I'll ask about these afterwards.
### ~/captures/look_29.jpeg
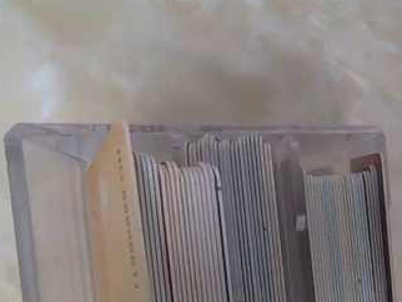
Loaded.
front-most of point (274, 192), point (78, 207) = point (274, 192)
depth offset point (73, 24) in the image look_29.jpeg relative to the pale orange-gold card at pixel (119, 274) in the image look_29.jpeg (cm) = 6
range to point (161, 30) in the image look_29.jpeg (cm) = 18
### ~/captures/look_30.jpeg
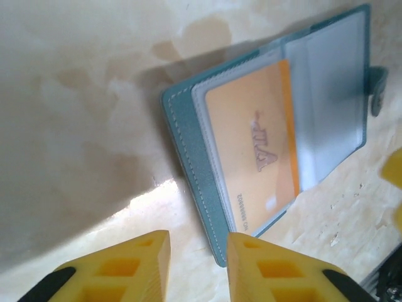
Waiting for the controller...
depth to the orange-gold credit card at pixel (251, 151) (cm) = 13
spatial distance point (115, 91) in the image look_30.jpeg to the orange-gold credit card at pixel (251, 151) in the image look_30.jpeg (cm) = 7
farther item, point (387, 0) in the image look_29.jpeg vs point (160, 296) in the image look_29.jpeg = point (387, 0) in the image look_29.jpeg
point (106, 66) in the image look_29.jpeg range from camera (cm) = 17
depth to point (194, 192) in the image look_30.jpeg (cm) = 11
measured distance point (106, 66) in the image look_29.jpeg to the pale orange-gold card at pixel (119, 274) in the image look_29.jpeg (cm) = 8
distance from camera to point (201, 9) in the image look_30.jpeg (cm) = 10
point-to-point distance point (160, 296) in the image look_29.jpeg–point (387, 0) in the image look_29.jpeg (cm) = 17
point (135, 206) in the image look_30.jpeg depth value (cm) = 11
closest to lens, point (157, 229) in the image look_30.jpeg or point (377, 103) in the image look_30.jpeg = point (157, 229) in the image look_30.jpeg
